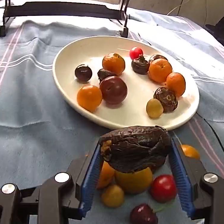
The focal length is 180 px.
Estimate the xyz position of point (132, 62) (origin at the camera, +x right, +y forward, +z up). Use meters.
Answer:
(0.039, 0.354, 0.098)

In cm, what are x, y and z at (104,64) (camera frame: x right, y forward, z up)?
(-1.4, 31.8, 8.3)

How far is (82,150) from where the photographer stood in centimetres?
22.2

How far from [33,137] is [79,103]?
0.076 m

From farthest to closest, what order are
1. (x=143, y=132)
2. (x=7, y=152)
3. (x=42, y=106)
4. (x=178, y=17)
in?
(x=178, y=17) > (x=42, y=106) > (x=7, y=152) > (x=143, y=132)

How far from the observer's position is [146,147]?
102 millimetres

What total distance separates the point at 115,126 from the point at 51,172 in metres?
0.093

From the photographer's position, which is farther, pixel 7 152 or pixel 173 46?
pixel 173 46

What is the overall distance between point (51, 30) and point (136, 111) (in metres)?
0.318

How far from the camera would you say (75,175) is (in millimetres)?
86

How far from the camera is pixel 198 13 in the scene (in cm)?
120.4

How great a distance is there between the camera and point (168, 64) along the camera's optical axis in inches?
12.79

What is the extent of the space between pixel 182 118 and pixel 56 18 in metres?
0.461

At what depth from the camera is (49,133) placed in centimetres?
21.9

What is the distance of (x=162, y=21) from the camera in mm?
687

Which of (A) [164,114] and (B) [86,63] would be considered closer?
(A) [164,114]

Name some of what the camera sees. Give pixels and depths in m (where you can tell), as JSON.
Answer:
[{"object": "black cable", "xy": [219, 141]}, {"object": "red tomato", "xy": [163, 187], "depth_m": 0.182}, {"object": "dark cherry", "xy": [144, 217], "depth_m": 0.156}, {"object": "white oval plate", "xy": [78, 51], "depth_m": 0.339}, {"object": "yellow fruit", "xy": [112, 196], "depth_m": 0.172}, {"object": "dark wrinkled fruit", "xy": [136, 149], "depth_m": 0.101}]

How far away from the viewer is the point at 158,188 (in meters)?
0.184
